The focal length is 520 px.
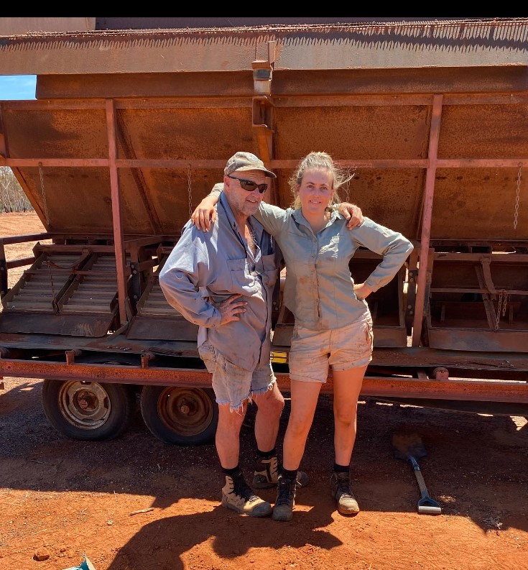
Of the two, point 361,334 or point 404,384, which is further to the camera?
point 404,384

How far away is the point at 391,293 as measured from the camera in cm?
504

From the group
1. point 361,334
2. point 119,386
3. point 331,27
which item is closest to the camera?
point 361,334

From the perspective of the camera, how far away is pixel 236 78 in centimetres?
389

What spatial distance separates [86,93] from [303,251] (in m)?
2.41

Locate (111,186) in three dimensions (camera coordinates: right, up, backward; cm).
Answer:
(-127, 82, -430)

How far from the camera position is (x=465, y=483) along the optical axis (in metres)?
3.76

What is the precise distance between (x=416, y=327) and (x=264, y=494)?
1.72m

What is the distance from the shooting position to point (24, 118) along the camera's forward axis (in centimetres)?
445

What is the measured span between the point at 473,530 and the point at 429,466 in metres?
0.81

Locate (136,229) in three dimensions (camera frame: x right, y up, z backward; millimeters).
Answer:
(-1318, 574, -5352)

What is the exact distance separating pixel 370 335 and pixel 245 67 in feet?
6.93

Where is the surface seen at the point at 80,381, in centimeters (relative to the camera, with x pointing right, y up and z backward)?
(-154, -81, -434)

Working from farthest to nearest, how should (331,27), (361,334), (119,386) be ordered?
(119,386) → (331,27) → (361,334)

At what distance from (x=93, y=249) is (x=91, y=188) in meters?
0.61

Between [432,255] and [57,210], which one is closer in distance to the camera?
[432,255]

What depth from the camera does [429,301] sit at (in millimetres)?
4559

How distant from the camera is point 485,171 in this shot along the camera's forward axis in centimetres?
423

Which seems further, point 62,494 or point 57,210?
point 57,210

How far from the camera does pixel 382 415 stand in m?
5.00

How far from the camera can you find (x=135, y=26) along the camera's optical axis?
16.0 feet

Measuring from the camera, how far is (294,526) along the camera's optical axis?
3.18m

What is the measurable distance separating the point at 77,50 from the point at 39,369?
8.31ft
